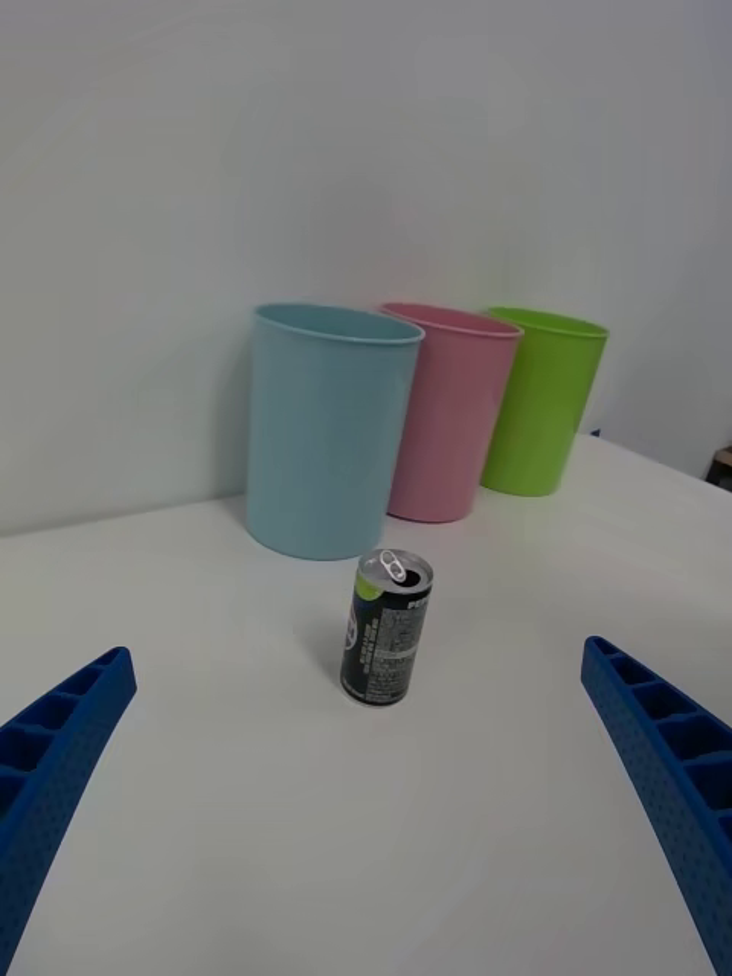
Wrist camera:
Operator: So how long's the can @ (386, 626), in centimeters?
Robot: 11.3 centimeters
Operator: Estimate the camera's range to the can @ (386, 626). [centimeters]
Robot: 40.0 centimeters
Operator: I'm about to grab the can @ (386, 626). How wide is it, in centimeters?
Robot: 5.2 centimeters
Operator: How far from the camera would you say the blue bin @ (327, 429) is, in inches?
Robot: 21.3 inches
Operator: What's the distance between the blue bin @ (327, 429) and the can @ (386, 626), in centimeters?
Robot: 20.8 centimeters
